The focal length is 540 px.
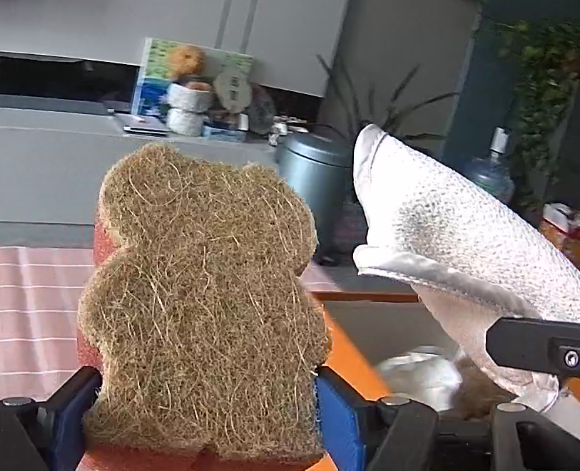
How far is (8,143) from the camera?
131.1 cm

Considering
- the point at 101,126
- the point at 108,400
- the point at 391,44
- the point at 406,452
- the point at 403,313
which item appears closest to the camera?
the point at 406,452

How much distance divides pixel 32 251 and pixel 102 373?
0.493m

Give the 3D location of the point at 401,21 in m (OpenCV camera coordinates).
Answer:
(0.482, -0.883, 2.060)

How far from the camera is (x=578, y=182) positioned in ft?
8.672

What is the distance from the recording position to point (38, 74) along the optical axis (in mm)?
1495

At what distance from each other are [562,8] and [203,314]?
308.2 cm

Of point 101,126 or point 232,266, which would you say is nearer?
point 232,266

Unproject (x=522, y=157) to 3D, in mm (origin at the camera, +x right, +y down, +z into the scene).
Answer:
(1209, -403, 2552)

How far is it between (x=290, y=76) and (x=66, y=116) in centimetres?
82.9

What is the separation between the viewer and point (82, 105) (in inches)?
63.51

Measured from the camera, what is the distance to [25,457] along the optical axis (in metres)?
0.068

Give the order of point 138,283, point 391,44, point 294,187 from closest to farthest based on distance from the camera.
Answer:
point 138,283, point 294,187, point 391,44

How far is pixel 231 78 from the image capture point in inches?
69.35

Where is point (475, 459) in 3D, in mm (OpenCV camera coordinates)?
(33, 38, 83)

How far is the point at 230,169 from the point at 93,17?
5.226 ft

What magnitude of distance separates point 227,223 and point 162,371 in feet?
0.176

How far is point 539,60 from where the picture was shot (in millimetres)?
2322

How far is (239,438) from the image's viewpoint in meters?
0.116

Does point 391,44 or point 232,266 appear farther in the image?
point 391,44

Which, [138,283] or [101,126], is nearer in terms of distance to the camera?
[138,283]

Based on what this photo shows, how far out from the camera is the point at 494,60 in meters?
2.356

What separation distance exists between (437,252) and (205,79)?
1653 millimetres
